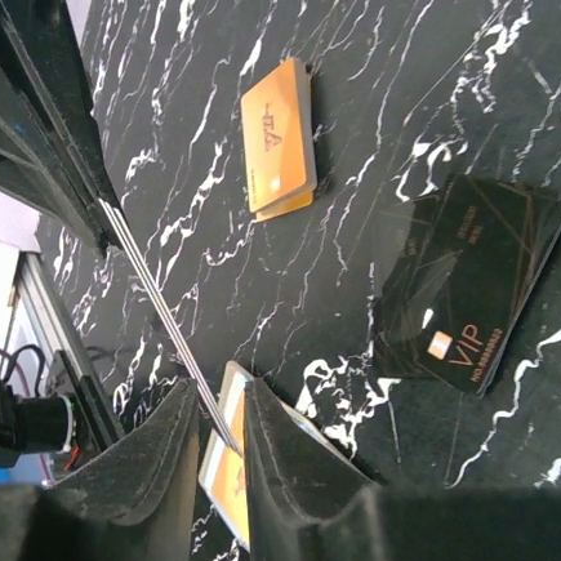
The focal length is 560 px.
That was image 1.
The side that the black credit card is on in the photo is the right.
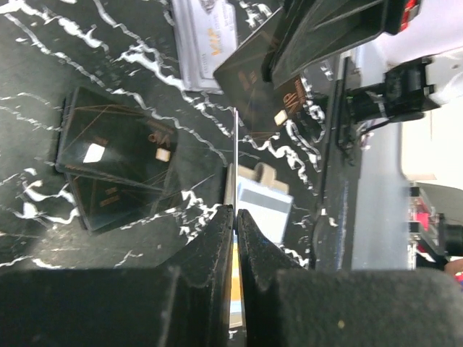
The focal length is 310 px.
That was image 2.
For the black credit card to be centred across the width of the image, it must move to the right.
